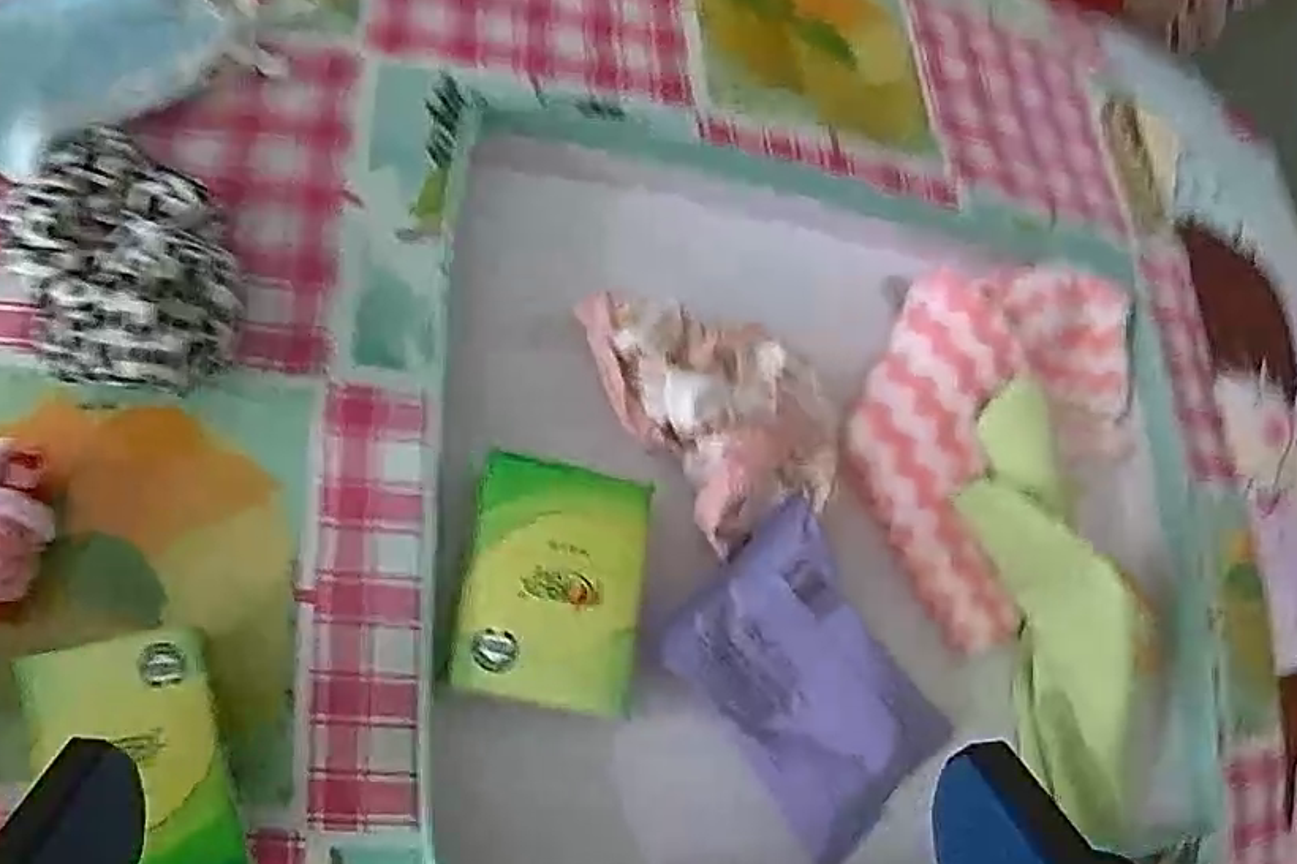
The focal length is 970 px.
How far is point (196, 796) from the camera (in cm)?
20.8
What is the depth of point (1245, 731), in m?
0.331
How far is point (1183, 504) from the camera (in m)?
0.321
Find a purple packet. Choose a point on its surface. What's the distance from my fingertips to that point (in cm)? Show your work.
Where the fingertips would meet: pixel (530, 730), depth ≈ 13.1 cm
Purple packet: pixel (769, 643), depth ≈ 26.0 cm
Forward = object depth − fingertip depth = 26.0 − 13.1 = 12.9 cm
Right of the fingertips ≈ 6.6 cm
Down from the fingertips ≈ 1.1 cm
Straight-line distance = √(forward² + right² + down²) = √(12.9² + 6.6² + 1.1²) = 14.5 cm
